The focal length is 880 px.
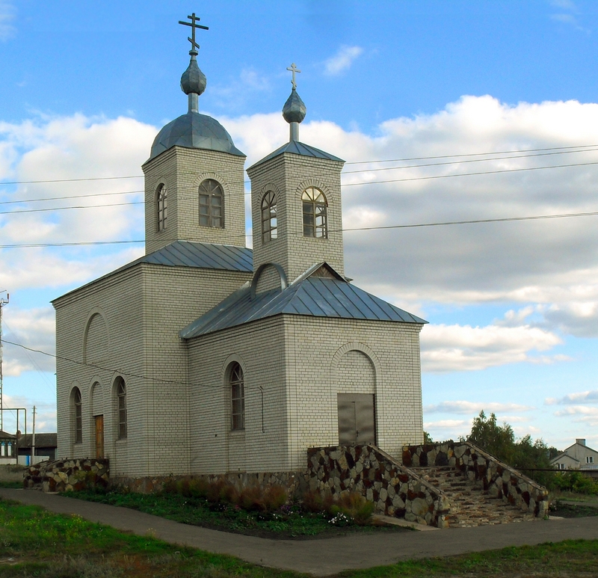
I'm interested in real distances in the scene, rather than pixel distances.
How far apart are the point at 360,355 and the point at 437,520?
5723mm

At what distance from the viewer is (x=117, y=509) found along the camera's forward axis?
65.6 ft

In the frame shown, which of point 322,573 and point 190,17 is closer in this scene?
point 322,573

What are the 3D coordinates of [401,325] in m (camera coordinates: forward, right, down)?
(22.30, 2.59, 0.93)

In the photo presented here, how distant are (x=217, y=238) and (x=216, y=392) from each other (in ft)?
20.5

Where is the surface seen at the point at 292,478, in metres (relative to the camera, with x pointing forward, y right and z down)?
(19.92, -0.14, 4.28)

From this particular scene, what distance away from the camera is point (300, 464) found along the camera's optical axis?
20.0 metres

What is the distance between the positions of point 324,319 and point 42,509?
298 inches

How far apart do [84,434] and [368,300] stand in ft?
33.0

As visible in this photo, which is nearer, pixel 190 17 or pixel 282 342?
pixel 282 342

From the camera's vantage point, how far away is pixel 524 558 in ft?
40.4

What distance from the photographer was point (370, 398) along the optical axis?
70.3ft

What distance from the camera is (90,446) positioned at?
25953 millimetres

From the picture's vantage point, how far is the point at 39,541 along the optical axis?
1410 cm

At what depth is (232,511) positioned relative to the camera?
18.2 meters

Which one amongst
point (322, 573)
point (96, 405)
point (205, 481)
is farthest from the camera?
point (96, 405)

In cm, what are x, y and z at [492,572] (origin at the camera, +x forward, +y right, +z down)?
(1135, 249, 366)

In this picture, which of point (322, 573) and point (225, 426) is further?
point (225, 426)

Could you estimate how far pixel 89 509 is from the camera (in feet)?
64.8

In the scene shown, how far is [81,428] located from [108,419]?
240 cm

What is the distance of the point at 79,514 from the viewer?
59.9 ft

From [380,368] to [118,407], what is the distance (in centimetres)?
795

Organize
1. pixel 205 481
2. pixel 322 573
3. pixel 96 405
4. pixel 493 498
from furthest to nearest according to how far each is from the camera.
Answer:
pixel 96 405
pixel 205 481
pixel 493 498
pixel 322 573
